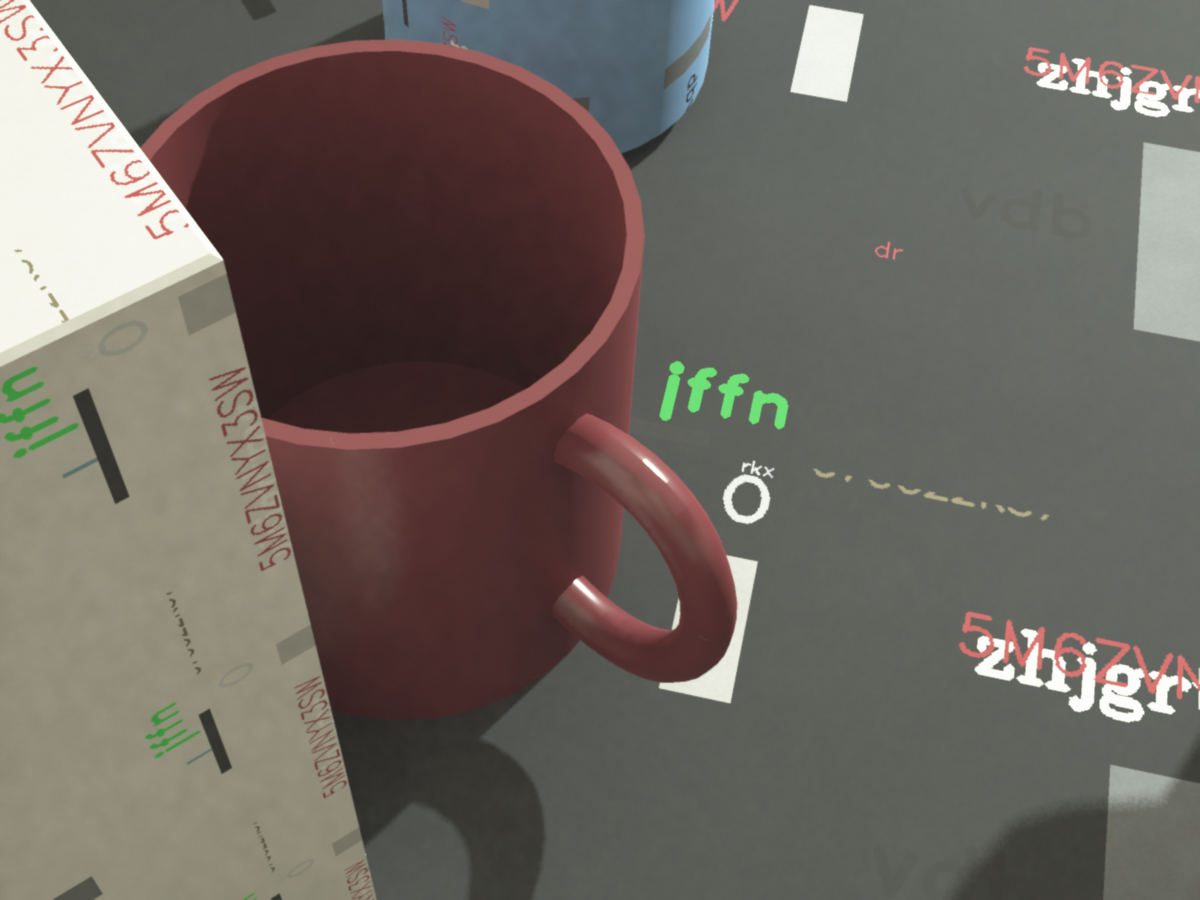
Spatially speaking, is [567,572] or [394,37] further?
[394,37]

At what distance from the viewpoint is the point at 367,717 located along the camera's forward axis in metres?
0.343

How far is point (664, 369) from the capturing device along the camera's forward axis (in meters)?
0.395

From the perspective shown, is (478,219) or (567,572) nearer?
(567,572)

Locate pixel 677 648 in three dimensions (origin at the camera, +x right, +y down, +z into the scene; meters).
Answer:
(0.014, 0.035, 0.301)

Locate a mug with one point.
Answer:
[436,307]

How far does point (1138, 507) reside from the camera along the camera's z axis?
1.238ft

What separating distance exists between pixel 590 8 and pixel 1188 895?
226 mm

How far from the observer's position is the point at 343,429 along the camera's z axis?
37.8 cm

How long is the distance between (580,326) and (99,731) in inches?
6.42

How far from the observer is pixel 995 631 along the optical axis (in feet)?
1.177

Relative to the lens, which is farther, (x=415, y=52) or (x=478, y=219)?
(x=478, y=219)

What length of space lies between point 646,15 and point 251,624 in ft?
0.737

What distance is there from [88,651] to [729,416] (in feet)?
0.712

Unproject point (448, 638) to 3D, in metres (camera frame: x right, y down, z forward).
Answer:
(-0.028, 0.035, 0.317)

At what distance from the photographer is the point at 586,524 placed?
0.317 meters

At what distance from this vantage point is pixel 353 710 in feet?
1.119

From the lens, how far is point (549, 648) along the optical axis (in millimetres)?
342
